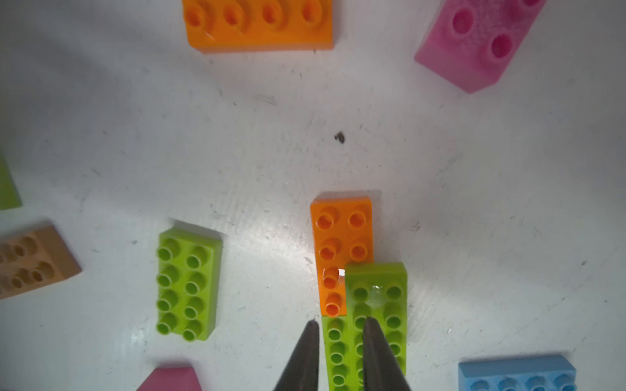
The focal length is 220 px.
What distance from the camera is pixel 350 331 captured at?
0.409 ft

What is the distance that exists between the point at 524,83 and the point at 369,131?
7.2cm

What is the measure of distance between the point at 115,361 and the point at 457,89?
26.9cm

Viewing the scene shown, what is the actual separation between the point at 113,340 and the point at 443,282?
223 mm

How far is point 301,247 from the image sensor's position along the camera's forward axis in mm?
127

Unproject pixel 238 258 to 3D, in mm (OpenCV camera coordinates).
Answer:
(-47, 34, 132)

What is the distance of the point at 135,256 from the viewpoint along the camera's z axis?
0.14 metres

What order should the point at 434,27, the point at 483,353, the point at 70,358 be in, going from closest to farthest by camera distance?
1. the point at 434,27
2. the point at 483,353
3. the point at 70,358

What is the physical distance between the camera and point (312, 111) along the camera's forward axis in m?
0.11

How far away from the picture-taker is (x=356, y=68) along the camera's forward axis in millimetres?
102

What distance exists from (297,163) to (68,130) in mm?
125

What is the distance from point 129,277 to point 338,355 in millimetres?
139

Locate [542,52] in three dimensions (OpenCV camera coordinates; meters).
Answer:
(0.100, -0.060, 0.097)

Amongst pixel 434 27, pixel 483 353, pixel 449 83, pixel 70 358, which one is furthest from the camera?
pixel 70 358

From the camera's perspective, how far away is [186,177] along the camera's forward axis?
121mm

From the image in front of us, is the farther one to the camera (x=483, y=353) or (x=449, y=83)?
(x=483, y=353)

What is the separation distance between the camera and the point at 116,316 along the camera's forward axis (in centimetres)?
14.8

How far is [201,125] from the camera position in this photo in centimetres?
11.3

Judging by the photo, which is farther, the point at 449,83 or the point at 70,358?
the point at 70,358

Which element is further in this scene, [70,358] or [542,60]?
[70,358]

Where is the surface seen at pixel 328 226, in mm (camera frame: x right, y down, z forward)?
(7, 14, 112)

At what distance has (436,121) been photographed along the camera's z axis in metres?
0.11

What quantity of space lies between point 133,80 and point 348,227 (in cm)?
12.9
